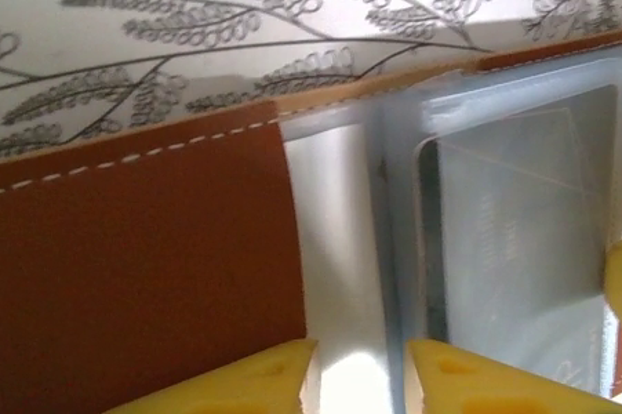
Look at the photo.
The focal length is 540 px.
how much left or right till im lined up with the grey-silver credit card seen at 526,220
Answer: Right 1.2 inches.
depth from camera for the grey-silver credit card seen at 526,220
Answer: About 4.0 inches.
Please tell me if, in the camera image, the end effector must shift up or down to be aimed at the grey-silver credit card seen at 526,220.
Answer: Up.
